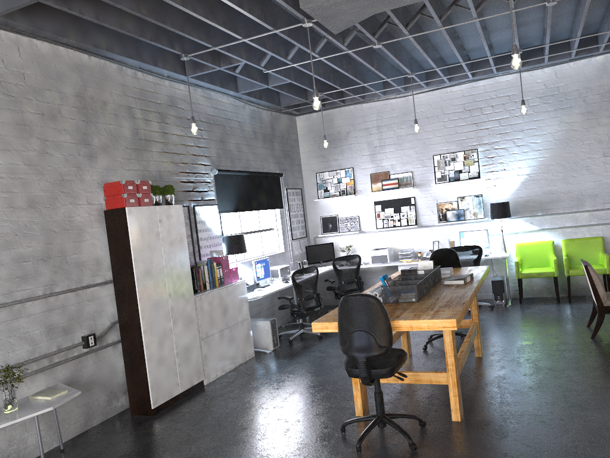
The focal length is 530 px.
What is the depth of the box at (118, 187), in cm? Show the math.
Edges: (103, 189), (137, 186)
Physical size ~ 33.4 cm
Size in the image = sqrt((137 - 103)**2 + (189 - 186)**2) = 34 px
Depth = focal length * physical size / size in the image = 530 * 33.4 / 34 = 520.6 cm
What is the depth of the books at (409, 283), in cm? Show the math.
Edges: (395, 282), (420, 281)
Physical size ~ 22.9 cm
Size in the image = sqrt((420 - 395)**2 + (282 - 281)**2) = 25 px
Depth = focal length * physical size / size in the image = 530 * 22.9 / 25 = 485.5 cm
